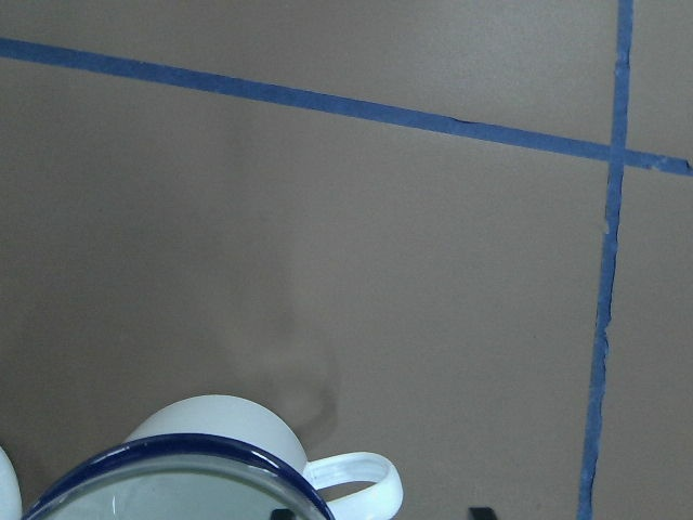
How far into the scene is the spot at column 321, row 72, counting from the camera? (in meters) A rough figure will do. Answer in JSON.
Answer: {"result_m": 0.27}
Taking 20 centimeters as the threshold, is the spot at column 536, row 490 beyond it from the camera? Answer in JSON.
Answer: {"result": true}
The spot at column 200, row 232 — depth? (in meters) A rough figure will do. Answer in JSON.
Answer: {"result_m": 0.26}
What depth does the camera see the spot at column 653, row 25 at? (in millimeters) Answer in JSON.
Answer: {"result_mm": 298}
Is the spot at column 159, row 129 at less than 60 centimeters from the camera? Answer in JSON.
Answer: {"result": true}
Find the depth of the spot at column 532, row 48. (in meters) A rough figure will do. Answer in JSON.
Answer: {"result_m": 0.29}
